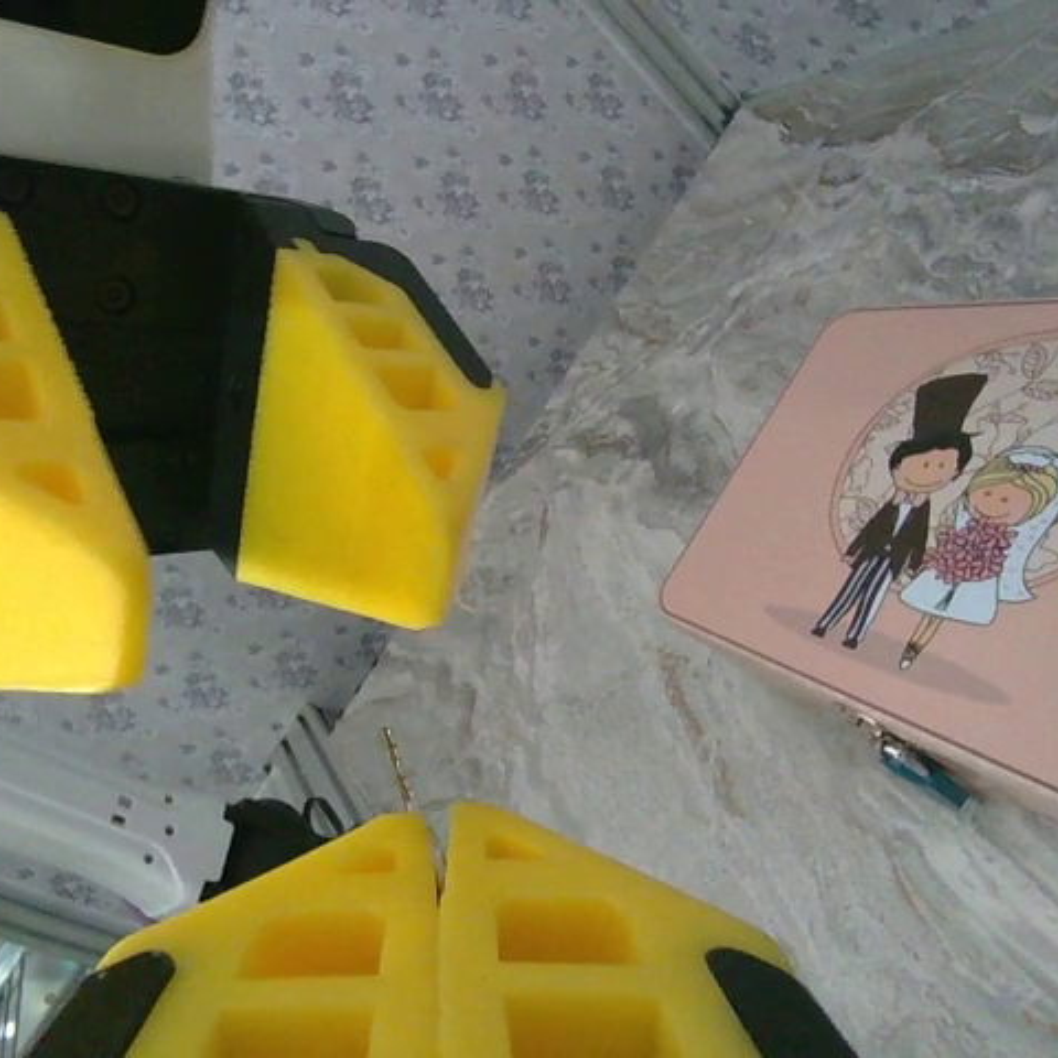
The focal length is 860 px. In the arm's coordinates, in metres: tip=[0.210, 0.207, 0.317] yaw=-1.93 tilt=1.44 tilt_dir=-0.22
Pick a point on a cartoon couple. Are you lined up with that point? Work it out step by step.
Cartoon couple: pixel (907, 530)
Going straight down, the gripper lands at: (438, 855)
Error right in the image ≈ 0.043 m
Error up in the image ≈ 0.209 m
Image right, in the arm's axes = (cos(yaw), sin(yaw)) = (cos(-1.93), sin(-1.93)) = (-0.352, -0.936)
Image up, in the arm's axes = (-sin(yaw), cos(yaw)) = (0.936, -0.352)
Move = error right * image right + error up * image up = 0.043 * (-0.352, -0.936) + 0.209 * (0.936, -0.352) = (0.180, -0.114) m
New position = tip + move = (0.210, 0.207) + (0.180, -0.114) = (0.390, 0.093) m
Distance to move = sqrt(0.180^2 + (-0.114)^2) = 0.213 m
Lined up (within 0.02 m)? 0.213 >= 0.02, so no
